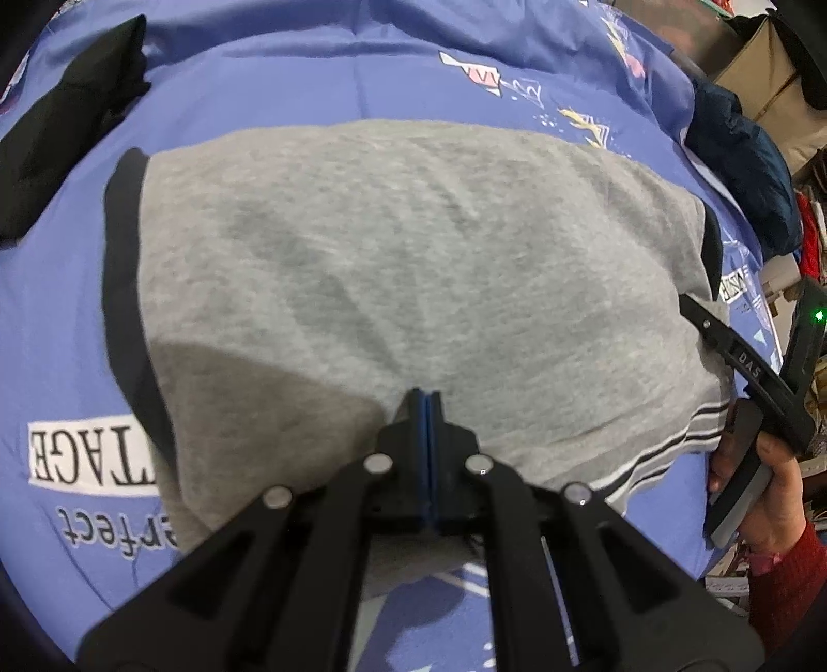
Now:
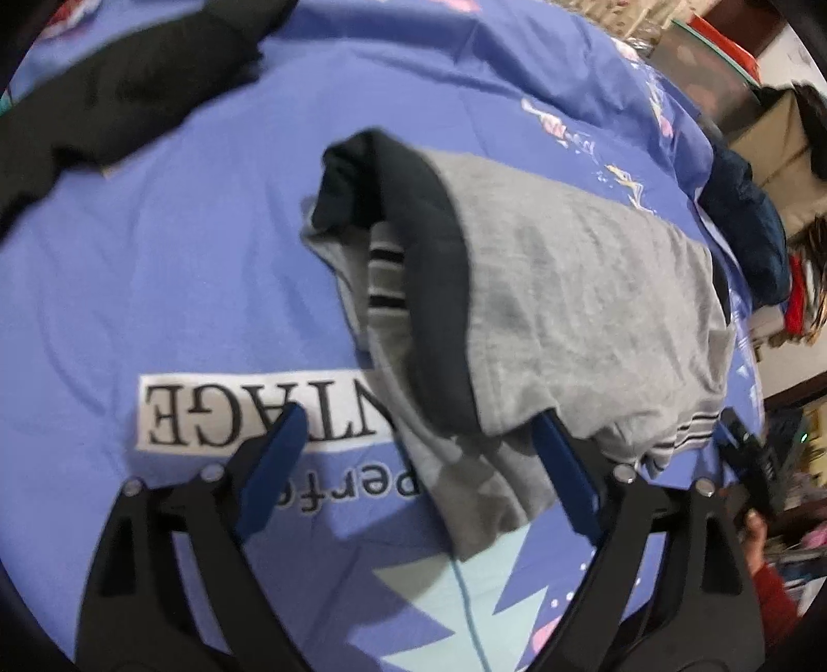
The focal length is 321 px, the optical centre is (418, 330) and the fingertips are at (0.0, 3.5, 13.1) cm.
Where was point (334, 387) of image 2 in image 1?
[130, 433]
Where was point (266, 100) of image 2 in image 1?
[128, 139]
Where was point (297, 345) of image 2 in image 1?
[105, 391]
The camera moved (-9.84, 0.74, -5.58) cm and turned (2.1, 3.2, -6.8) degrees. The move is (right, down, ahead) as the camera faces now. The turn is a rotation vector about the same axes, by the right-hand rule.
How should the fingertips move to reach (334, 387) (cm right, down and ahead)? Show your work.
In image 1: (130, 433)
Lens distortion: too large to triangulate
Depth ≈ 13.8 cm
Right of the camera ≈ -3.7 cm
Down from the camera ≈ 2.6 cm
From the fingertips = (right, down, depth) − fingertips = (-3.7, 2.6, 13.8) − (0.0, 3.5, 13.1) = (-3.7, -0.9, 0.7) cm
If I closed now, would that point be between the fingertips? maybe
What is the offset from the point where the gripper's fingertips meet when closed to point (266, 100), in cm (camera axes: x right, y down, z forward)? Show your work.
In image 1: (128, 139)
Lens distortion: too large to triangulate
Depth ≈ 19.3 cm
Right of the camera ≈ -12.6 cm
Down from the camera ≈ -19.1 cm
From the fingertips = (right, down, depth) − fingertips = (-12.6, -19.1, 19.3) − (0.0, 3.5, 13.1) = (-12.6, -22.6, 6.2) cm
If I closed now, would that point be between the fingertips? no
